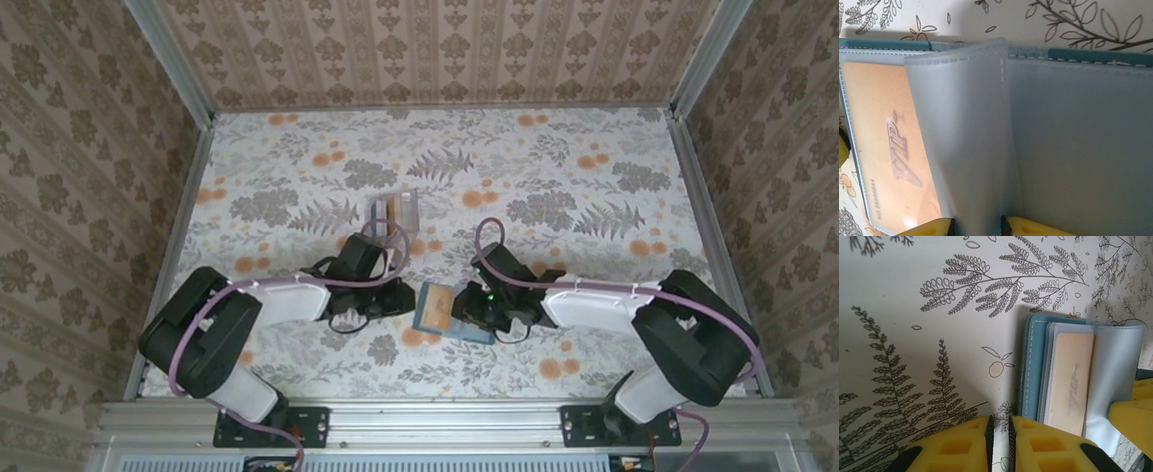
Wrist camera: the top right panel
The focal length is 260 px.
> What is the distance between the camera and the open teal wallet @ (1107,56)? Round it.
Relative to the camera, the open teal wallet @ (1107,56) sits at a depth of 7 cm.
> Tell me the distance between the camera and the yellow-orange card @ (891,163). Round it.
The camera is separated from the yellow-orange card @ (891,163) by 11 cm.
> Could you figure out which of the spot at pixel (957,144) and the spot at pixel (876,165) is farther away?
For the spot at pixel (957,144) versus the spot at pixel (876,165), the deeper object is the spot at pixel (876,165).
> the spot at pixel (871,135) further from lens than the spot at pixel (1094,109)
Answer yes or no.
yes
> What is the direct line distance between the yellow-orange card @ (891,163) and the open teal wallet @ (1107,56)? Round it.
Between the yellow-orange card @ (891,163) and the open teal wallet @ (1107,56), the distance is 9 cm.
> Guess how far the spot at pixel (1044,174) is from the lens. Round it.
The spot at pixel (1044,174) lies at roughly 8 cm from the camera.
